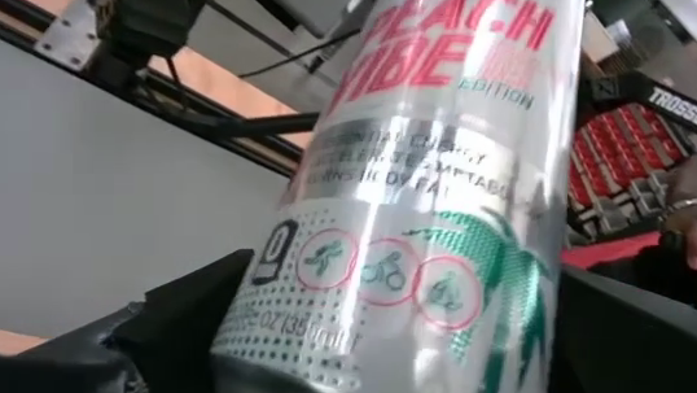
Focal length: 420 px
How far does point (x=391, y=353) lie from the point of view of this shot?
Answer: about 6.4 cm
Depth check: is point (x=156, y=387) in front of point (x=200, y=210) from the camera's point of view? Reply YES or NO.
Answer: YES
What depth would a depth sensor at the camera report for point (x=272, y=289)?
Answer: about 7.4 cm
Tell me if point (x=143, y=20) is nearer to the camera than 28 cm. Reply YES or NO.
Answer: NO
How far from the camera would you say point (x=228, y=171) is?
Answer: about 61.5 cm
